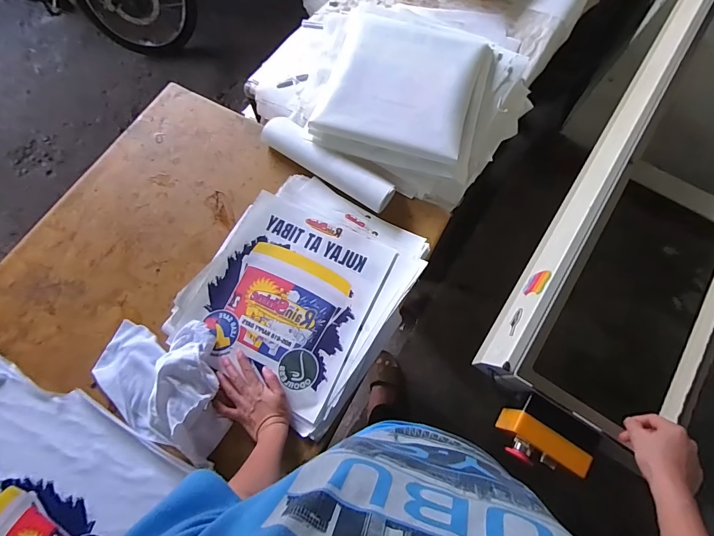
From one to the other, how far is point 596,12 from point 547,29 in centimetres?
53.7

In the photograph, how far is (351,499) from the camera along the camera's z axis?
0.27 m

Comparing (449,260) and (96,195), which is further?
(449,260)

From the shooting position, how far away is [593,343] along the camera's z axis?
1.30m

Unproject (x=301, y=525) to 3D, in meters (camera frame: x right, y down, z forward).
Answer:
(-0.035, 0.163, 0.238)

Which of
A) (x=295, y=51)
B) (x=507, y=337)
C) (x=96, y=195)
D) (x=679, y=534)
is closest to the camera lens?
(x=679, y=534)

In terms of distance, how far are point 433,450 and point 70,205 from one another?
0.86m

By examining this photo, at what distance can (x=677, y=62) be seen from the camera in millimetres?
706

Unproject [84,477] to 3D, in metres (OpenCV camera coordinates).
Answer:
(-0.461, 0.355, 0.635)

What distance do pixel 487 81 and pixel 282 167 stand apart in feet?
1.63

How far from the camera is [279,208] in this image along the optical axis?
0.78 metres

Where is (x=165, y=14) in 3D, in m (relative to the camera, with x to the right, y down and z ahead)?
(-0.930, -1.231, 1.824)

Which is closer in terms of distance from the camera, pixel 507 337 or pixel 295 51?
pixel 507 337

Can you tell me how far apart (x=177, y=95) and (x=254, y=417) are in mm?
760

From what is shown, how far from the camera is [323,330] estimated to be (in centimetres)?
70.4

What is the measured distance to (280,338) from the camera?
27.38 inches

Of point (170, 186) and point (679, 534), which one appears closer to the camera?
point (679, 534)

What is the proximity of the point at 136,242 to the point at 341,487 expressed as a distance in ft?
2.33

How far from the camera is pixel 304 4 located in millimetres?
1628

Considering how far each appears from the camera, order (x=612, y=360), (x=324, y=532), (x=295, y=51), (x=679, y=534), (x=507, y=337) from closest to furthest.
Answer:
1. (x=324, y=532)
2. (x=679, y=534)
3. (x=507, y=337)
4. (x=295, y=51)
5. (x=612, y=360)

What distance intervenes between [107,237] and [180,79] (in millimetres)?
1670

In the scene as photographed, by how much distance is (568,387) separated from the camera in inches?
50.29

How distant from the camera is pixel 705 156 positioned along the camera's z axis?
1155 millimetres
